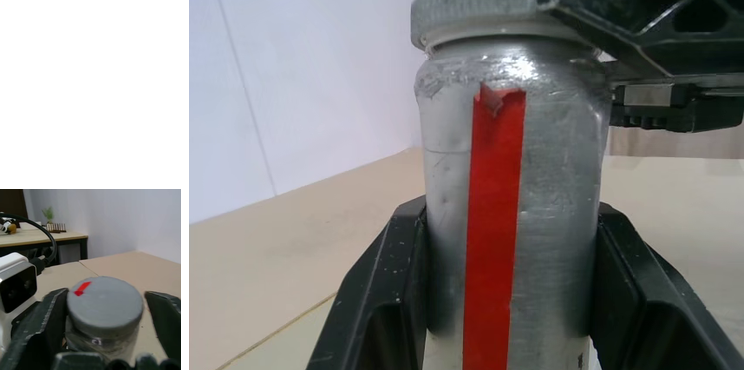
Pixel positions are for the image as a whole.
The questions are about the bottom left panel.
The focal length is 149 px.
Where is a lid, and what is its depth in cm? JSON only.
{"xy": [104, 300], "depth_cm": 8.5}
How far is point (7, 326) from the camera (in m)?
0.145
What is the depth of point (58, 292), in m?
0.082
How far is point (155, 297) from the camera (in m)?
0.083
